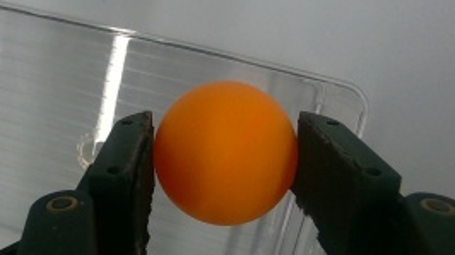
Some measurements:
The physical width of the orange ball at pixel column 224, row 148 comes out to 0.035 metres.
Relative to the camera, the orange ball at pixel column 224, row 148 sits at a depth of 0.083 metres.
